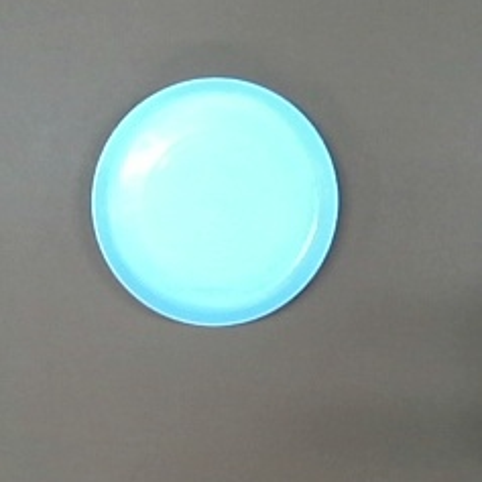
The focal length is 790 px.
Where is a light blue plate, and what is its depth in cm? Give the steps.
Position in the image: (214, 179)
Endpoints: (128, 115), (302, 289)
Apparent size = sqrt((302 - 128)^2 + (289 - 115)^2) = 246 px
Physical size ≈ 18.6 cm
Distance = focal length * physical size / apparent size = 790 * 18.6 / 246 = 59.7 cm
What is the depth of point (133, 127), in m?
0.59
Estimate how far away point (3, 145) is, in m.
0.61
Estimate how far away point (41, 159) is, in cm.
61.5
